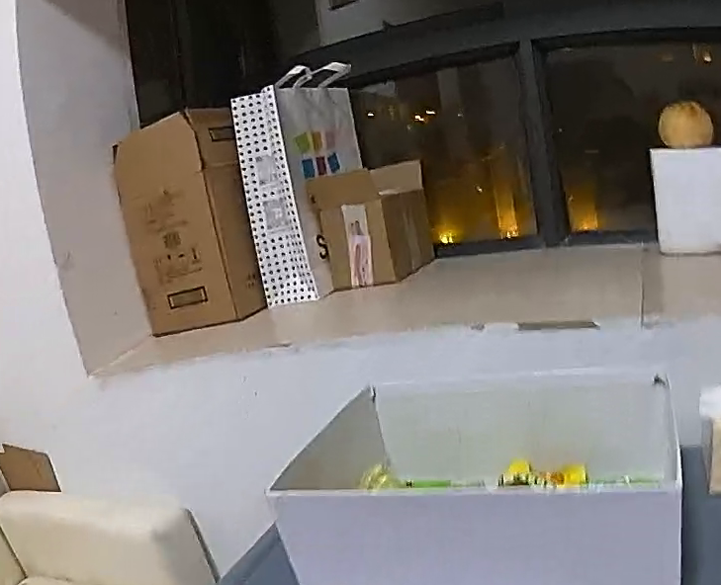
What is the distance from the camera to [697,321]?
577 mm

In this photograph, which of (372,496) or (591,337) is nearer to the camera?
(372,496)

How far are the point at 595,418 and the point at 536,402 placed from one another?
0.06 metres

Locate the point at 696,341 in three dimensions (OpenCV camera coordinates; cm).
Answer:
(35.5, 3.8, 58.1)

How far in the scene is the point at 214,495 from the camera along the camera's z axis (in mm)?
954

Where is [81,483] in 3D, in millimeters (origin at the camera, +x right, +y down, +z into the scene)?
(-596, 346, 1133)

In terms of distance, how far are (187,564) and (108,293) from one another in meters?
0.52

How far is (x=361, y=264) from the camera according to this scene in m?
1.10

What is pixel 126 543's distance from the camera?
0.95 m

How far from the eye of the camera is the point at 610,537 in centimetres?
31.5

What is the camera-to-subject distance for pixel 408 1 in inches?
48.16

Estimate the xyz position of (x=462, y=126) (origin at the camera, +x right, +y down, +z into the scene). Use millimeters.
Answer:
(191, -347, 1218)

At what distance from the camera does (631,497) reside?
304 millimetres

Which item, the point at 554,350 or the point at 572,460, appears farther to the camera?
the point at 554,350

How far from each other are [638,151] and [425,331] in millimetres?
656

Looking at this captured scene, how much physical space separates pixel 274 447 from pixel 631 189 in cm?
80.8

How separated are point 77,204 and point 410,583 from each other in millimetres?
953

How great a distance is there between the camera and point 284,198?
1.07 metres

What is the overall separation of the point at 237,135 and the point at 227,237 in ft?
0.60

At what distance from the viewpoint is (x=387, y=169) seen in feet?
4.15

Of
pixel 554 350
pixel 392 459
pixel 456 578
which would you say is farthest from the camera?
pixel 554 350

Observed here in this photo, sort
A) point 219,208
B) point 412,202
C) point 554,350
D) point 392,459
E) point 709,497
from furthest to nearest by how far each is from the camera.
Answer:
point 412,202
point 219,208
point 554,350
point 392,459
point 709,497

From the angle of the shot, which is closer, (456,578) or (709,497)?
(456,578)
